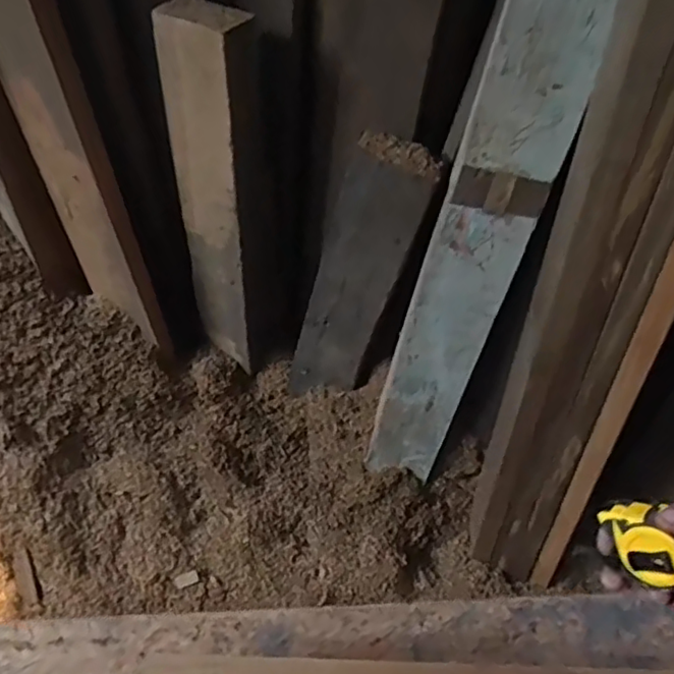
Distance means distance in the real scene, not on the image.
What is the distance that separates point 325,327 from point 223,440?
1.045ft

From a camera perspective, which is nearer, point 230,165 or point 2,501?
point 230,165

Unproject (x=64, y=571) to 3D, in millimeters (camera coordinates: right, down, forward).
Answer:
(-455, 392, 1055)

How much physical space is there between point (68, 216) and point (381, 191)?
19.95 inches

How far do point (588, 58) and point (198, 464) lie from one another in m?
0.90

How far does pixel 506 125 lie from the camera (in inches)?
29.60

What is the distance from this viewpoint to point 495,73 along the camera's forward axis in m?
0.72

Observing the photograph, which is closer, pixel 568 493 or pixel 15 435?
pixel 568 493

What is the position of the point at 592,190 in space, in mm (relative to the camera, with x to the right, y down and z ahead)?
(280, -161, 694)

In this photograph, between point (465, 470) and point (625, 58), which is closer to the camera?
point (625, 58)

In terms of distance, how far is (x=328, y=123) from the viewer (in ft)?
2.96

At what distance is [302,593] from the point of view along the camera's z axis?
1103 mm

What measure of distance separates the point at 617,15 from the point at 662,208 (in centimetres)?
20.1

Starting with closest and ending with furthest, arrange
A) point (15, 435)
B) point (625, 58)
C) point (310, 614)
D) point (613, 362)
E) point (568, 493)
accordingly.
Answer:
point (625, 58)
point (310, 614)
point (613, 362)
point (568, 493)
point (15, 435)

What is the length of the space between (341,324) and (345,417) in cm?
20.5

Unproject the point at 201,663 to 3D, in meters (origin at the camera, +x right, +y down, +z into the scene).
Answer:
(-0.126, 0.302, 0.584)

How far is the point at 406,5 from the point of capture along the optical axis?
753 millimetres

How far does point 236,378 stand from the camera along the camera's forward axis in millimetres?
1209

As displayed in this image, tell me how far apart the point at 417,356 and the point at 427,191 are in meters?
0.28

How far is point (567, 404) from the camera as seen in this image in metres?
0.88

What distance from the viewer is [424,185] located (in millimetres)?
843

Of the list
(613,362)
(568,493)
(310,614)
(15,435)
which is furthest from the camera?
(15,435)

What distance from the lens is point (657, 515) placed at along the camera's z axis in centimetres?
51.4
